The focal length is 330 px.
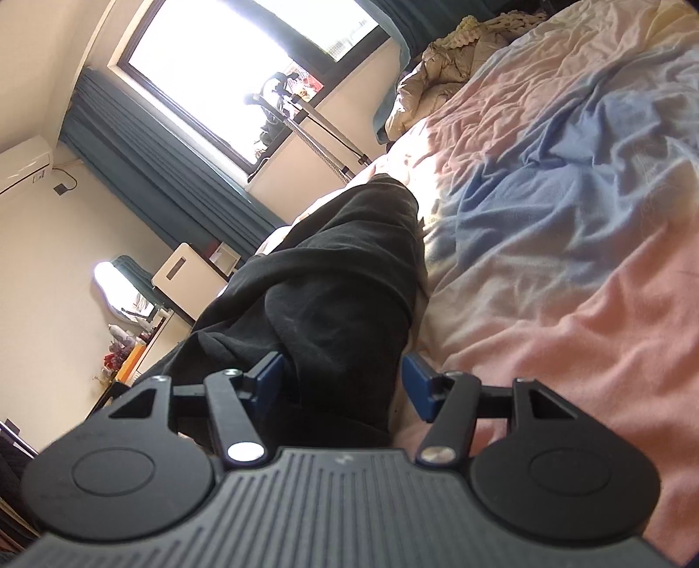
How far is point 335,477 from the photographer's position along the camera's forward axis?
0.165 feet

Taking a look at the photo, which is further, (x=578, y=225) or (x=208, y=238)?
(x=208, y=238)

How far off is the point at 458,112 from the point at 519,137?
22.4cm

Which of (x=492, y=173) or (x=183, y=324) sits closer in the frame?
(x=492, y=173)

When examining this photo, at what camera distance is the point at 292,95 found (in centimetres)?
121.5

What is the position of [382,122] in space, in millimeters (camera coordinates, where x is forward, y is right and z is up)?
(1313, 180, 698)

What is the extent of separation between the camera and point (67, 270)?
137.3cm

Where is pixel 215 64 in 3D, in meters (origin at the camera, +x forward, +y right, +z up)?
(1.586, -0.786, 1.343)

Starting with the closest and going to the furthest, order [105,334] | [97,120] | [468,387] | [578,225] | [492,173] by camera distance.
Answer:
1. [468,387]
2. [578,225]
3. [492,173]
4. [105,334]
5. [97,120]

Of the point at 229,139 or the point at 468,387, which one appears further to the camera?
the point at 229,139

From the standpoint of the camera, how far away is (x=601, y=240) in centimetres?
13.3

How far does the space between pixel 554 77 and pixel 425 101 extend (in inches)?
31.69

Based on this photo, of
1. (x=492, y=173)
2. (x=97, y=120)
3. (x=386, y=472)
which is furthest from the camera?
(x=97, y=120)

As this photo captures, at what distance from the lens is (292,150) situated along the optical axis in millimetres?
1709

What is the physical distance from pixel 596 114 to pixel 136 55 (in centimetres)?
254.6

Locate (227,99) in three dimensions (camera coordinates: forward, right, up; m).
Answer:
(1.735, -0.717, 1.141)

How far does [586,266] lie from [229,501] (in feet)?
0.59

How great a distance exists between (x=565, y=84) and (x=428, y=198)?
23.1 cm

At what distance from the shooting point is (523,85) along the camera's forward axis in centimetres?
35.1

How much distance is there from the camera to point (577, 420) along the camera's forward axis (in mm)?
56

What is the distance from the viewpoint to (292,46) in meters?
1.47

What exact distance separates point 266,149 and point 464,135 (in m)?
1.68

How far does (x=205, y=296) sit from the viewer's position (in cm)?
147.8
